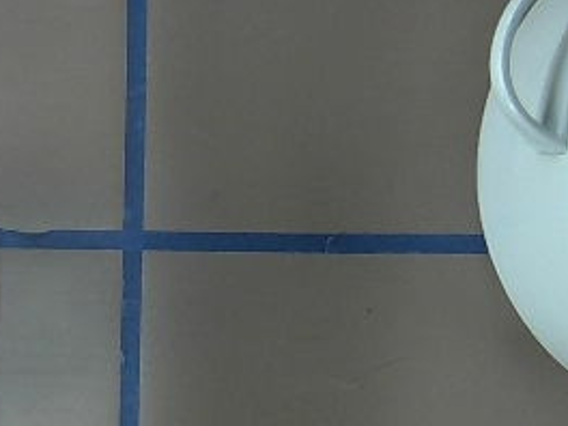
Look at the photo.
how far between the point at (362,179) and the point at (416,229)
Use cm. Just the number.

3.7

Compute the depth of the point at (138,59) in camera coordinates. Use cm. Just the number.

49.0

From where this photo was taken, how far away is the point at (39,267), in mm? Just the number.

488

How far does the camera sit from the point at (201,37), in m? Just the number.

0.493

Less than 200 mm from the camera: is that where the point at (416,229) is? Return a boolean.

false

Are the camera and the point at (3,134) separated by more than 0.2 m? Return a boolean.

true

